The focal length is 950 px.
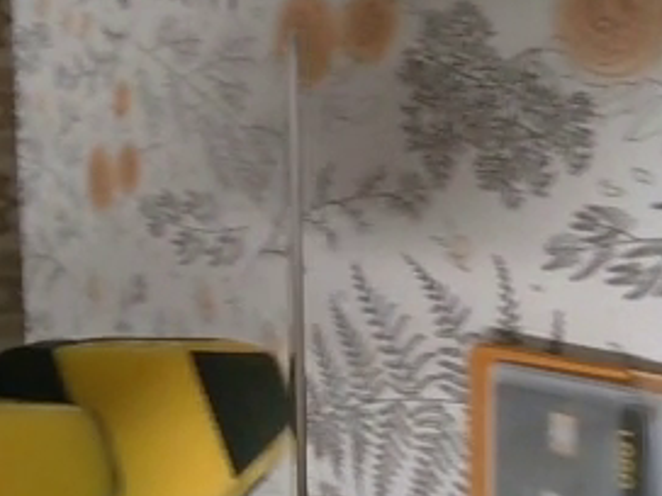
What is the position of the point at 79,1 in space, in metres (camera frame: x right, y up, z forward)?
(-0.150, 0.147, 0.555)

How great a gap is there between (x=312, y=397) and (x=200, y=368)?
18.4cm

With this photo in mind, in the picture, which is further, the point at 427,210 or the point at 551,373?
the point at 427,210

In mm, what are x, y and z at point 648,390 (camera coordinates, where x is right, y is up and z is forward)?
(81, -36, 247)

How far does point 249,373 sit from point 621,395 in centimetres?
10.5

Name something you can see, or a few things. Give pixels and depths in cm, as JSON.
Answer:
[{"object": "dark VIP card", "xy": [560, 480], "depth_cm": 26.6}]

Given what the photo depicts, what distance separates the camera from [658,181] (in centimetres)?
24.9

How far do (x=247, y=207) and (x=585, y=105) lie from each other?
0.185 metres

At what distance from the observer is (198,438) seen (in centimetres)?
20.5

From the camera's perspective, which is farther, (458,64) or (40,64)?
(40,64)

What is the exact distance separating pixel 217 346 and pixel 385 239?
143 millimetres

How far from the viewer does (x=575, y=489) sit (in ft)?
0.860

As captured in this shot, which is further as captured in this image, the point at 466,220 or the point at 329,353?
the point at 329,353

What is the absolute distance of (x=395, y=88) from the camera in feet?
1.086

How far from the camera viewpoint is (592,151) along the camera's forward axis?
10.44 inches

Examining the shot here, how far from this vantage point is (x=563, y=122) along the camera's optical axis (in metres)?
0.273

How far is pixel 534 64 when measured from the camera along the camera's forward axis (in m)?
0.280

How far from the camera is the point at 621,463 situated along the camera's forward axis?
249 millimetres
